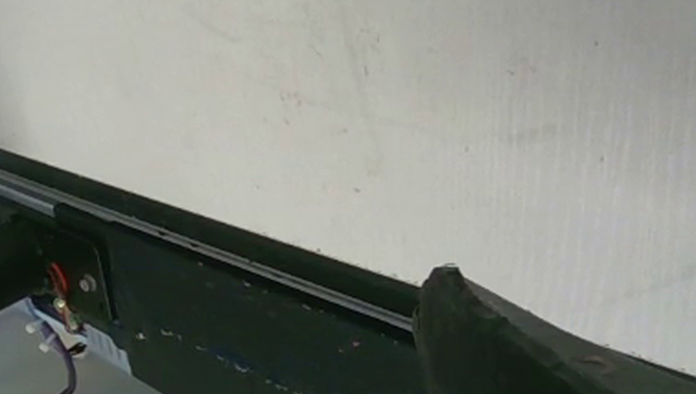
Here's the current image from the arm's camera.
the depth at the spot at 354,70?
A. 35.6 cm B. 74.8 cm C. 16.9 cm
A
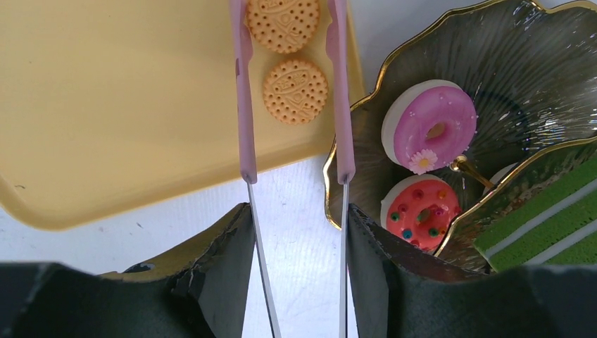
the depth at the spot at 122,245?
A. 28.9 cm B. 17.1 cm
A
